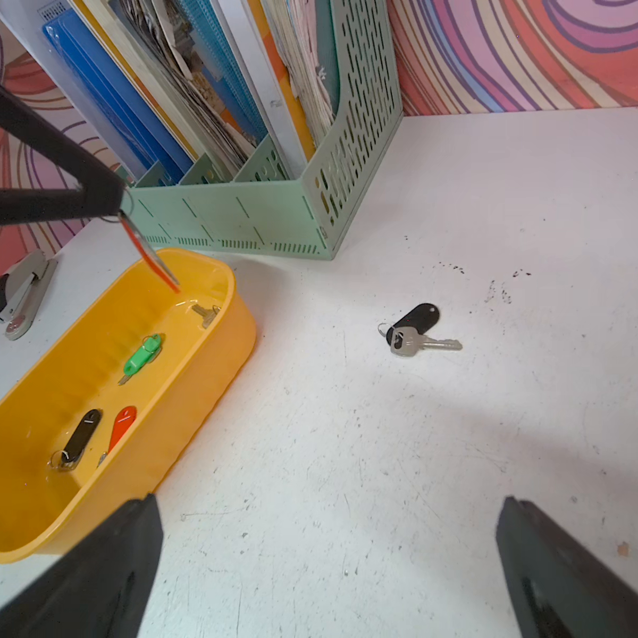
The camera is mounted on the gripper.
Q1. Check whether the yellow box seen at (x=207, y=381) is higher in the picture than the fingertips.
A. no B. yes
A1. B

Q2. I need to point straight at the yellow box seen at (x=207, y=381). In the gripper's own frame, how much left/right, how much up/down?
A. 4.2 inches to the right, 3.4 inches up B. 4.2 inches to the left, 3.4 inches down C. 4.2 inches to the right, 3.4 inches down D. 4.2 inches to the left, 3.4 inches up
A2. B

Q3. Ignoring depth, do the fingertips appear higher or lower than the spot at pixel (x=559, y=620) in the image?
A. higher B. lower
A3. A

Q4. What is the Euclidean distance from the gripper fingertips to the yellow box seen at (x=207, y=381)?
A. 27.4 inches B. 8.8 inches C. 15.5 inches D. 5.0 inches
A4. B

